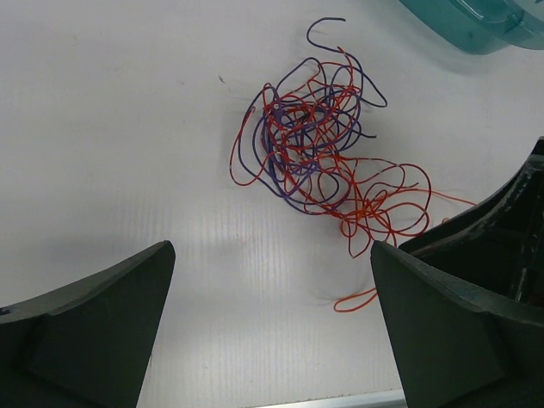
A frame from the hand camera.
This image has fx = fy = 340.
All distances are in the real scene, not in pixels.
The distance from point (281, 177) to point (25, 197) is 8 inches.
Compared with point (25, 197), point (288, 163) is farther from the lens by 2 inches.
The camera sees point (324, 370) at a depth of 11 inches.
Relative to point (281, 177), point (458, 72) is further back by 3 inches.
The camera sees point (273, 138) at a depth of 12 inches.
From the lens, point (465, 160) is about 14 inches away.
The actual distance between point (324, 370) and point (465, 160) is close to 10 inches.
